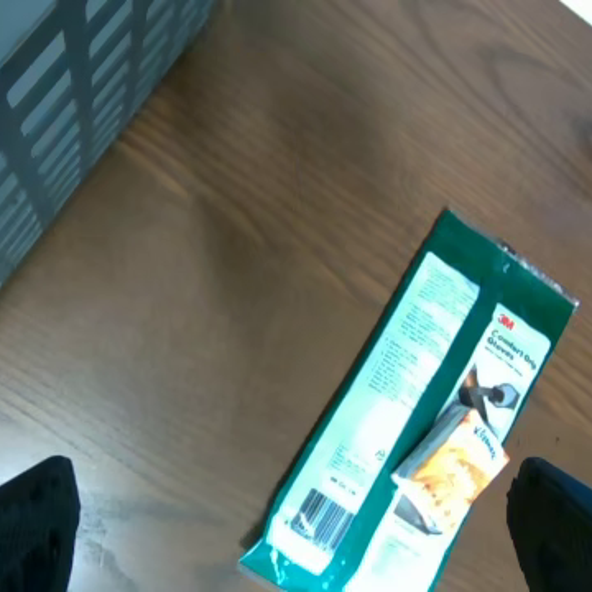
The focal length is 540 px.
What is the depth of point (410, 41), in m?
0.44
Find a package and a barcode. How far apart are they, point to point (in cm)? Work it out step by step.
Package: pixel (454, 354), depth: about 40.3 cm
Barcode: pixel (319, 525), depth: about 35.9 cm
Gap in the image plane: about 15.2 cm
Depth gap = 40.3 - 35.9 = 4.4 cm
Distance = sqrt(gap in the image plane^2 + depth gap^2) = sqrt(15.2^2 + 4.4^2) = 15.8 cm
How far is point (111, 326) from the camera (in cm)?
35.0
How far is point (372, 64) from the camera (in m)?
0.43
